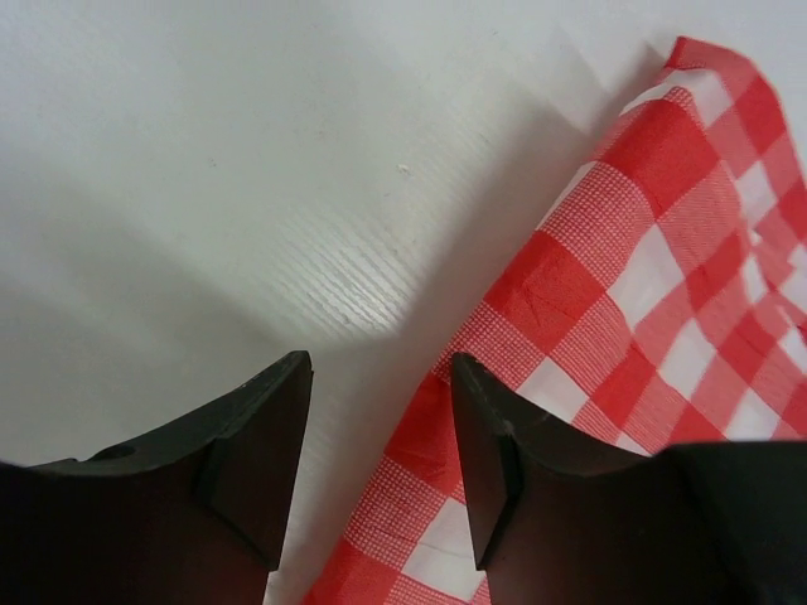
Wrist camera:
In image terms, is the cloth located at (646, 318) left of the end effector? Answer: No.
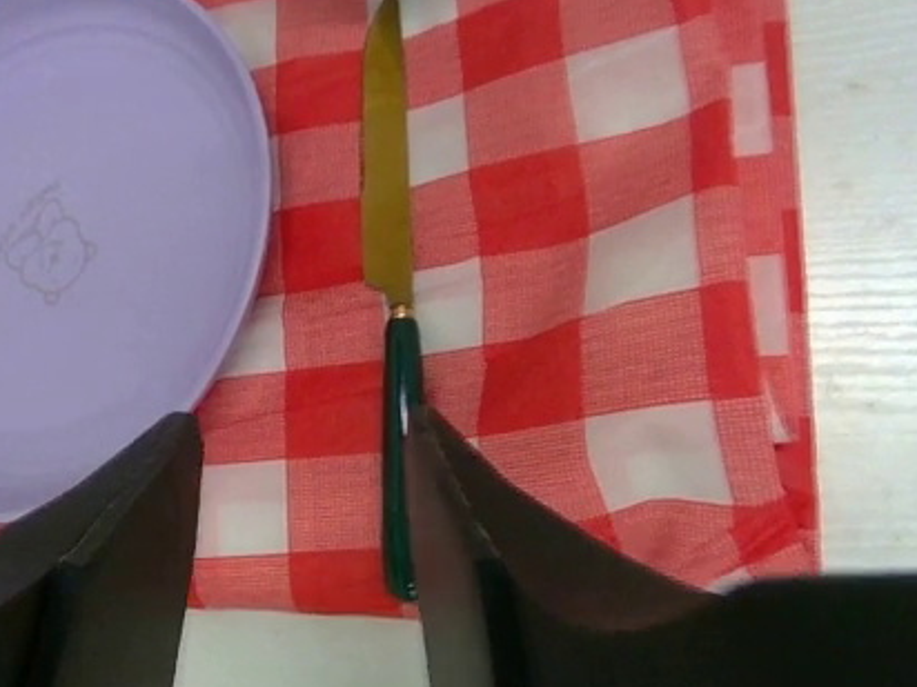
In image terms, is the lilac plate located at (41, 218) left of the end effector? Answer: Yes.
